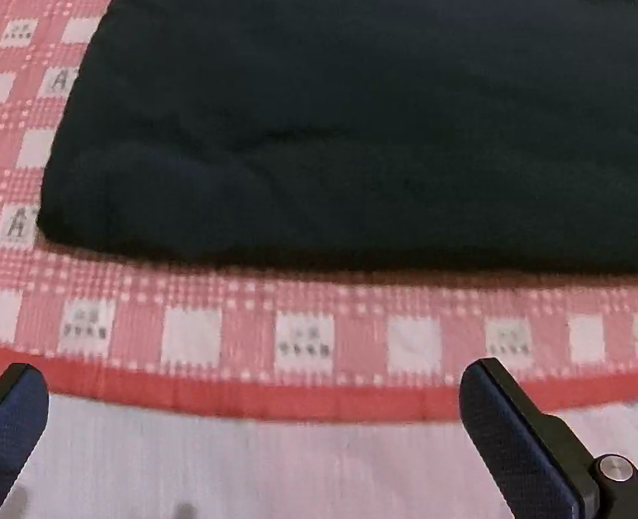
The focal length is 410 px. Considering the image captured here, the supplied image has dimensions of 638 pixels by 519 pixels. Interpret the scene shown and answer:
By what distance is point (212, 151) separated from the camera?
0.281 m

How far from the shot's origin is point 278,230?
27.3cm

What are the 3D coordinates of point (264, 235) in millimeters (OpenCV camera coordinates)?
(-36, -15, 271)

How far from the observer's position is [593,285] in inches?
11.83

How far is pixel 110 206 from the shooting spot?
0.260 meters

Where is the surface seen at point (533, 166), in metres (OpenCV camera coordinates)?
(0.171, -0.067, 0.296)

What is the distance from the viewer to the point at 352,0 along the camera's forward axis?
325 mm

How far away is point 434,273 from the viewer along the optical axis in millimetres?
290

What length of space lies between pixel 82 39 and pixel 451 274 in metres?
0.378

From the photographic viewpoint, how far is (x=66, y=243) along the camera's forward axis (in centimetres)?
25.8

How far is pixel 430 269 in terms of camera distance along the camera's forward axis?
288 mm

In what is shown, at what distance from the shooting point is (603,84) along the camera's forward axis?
0.322m

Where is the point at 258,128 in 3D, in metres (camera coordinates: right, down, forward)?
(-0.042, -0.093, 0.288)
